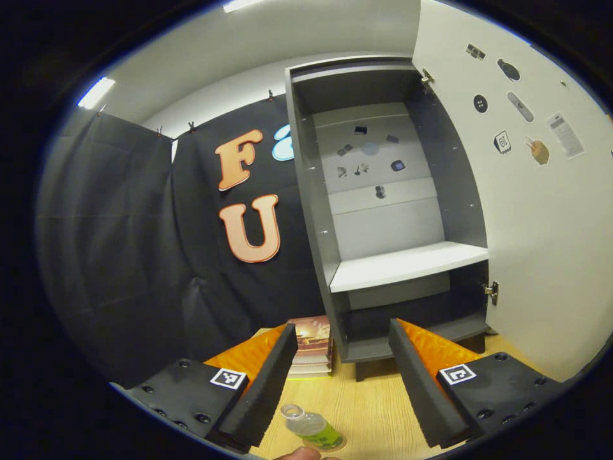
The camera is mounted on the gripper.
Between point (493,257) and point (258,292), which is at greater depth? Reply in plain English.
Comparing point (493,257) with point (258,292), the object at greater depth is point (258,292).

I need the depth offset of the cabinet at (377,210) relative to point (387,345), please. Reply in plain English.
The additional distance from the camera to the cabinet at (377,210), beyond point (387,345), is 25.0cm.

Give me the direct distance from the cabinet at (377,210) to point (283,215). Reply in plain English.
Going straight from the cabinet at (377,210) to point (283,215) covers 39.4cm.

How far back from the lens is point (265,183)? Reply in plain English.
Along the camera's viewing axis, point (265,183) is 86.4cm out.

